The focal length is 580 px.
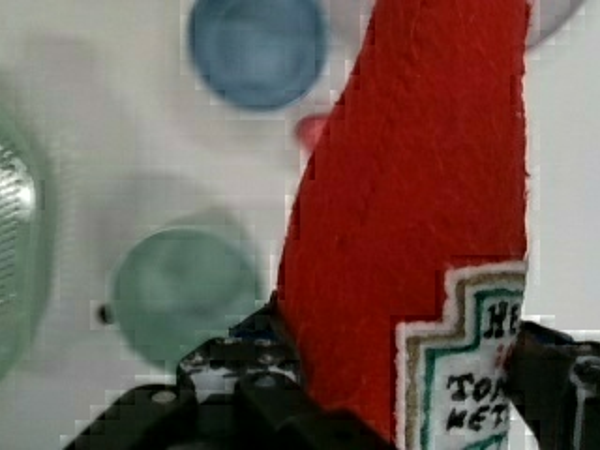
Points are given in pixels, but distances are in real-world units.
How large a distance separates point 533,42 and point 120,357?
437 millimetres

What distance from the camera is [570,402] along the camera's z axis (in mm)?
121

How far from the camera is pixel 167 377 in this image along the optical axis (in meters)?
0.457

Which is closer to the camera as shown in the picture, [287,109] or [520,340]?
[520,340]

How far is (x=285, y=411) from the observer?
3.88 inches

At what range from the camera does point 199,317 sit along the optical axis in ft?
1.524

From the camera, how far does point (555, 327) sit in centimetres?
48.8

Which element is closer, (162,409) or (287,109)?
(162,409)

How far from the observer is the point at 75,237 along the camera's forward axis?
467mm

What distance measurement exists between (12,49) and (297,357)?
1.505 feet

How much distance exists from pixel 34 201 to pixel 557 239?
43.6 centimetres

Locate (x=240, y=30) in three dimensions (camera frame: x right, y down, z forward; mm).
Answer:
(-49, -159, 472)

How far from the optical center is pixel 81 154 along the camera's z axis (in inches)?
18.70

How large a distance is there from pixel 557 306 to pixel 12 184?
0.460m

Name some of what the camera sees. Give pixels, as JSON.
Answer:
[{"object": "Ketchup", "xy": [417, 205]}]

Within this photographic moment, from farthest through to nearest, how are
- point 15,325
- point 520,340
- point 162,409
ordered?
point 15,325 > point 520,340 > point 162,409

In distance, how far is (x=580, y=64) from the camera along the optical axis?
51.0 centimetres

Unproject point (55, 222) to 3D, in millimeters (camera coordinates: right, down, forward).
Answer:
(-201, -2, 467)
